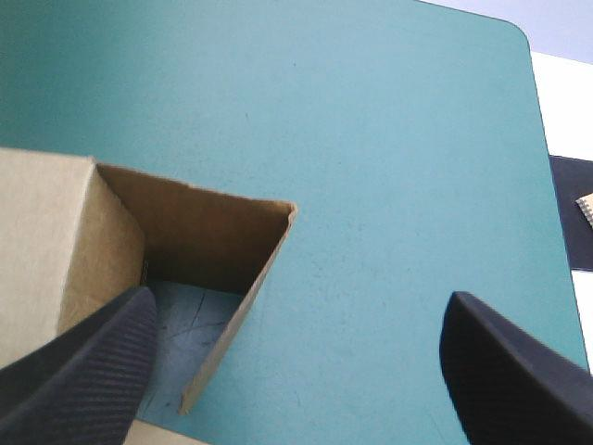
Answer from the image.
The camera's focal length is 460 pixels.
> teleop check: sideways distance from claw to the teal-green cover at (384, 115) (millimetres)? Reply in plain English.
The horizontal offset in the image from the tool tip to the teal-green cover at (384, 115) is 97 mm to the right.
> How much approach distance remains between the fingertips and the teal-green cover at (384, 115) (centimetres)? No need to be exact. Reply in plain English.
The approach depth from the fingertips to the teal-green cover at (384, 115) is about 41 cm.
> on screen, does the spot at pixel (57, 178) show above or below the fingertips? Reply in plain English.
In the photo, the spot at pixel (57, 178) is above the fingertips.
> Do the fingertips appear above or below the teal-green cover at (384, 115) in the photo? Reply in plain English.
In the photo, the fingertips are below the teal-green cover at (384, 115).
